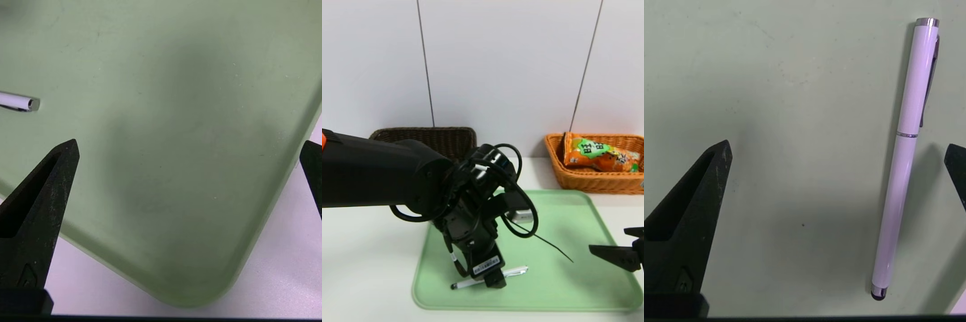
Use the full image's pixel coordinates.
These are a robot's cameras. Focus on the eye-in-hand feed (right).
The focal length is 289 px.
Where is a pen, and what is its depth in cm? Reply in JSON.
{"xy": [906, 152], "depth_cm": 12.7}
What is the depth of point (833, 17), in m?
0.120
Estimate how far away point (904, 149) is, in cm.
12.6
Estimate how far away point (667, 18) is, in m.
0.125
